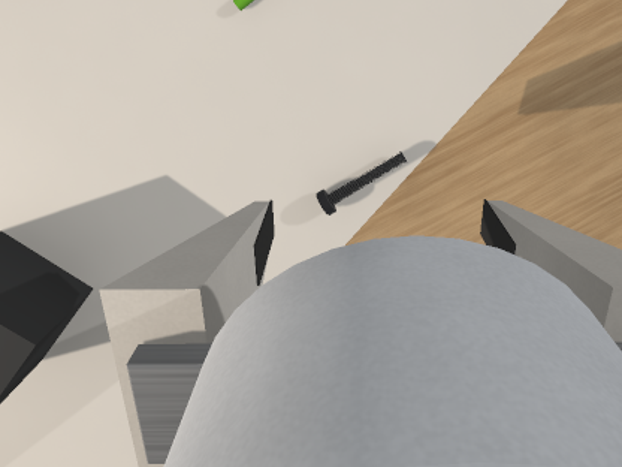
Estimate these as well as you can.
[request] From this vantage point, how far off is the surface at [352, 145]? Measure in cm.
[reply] approximately 21.1 cm
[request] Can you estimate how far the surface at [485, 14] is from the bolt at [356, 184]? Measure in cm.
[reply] approximately 8.9 cm
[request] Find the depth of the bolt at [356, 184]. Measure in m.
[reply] approximately 0.208 m
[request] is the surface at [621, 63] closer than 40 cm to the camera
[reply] yes
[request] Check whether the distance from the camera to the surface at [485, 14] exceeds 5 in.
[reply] yes
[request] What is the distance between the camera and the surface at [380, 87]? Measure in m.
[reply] approximately 0.202 m
